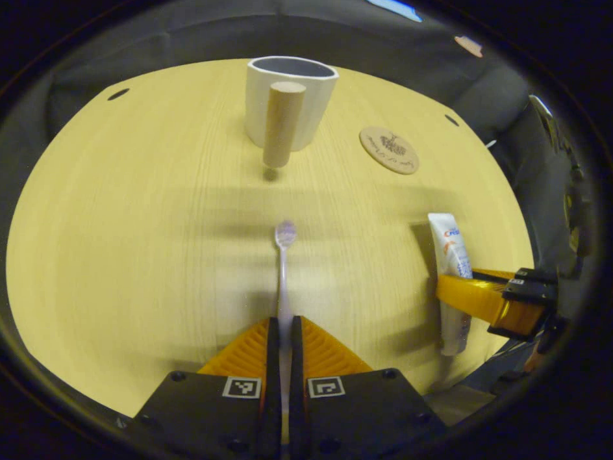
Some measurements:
- Find which of the spot at (149,271) and the spot at (350,222) lies farther from the camera.
= spot at (350,222)
- Along the viewing direction, how far away is the spot at (445,148)? Use cm.
= 31.8
- Can you tell how far the spot at (368,258) is from the camera? Use cm.
= 18.2
- Would you say the spot at (194,348) or the spot at (417,224) is farther from the camera?
= spot at (417,224)
- distance camera the spot at (200,172)
Use cm.
= 17.7
- So how far is the spot at (194,348) from the spot at (149,271)? Use cm.
= 8.0
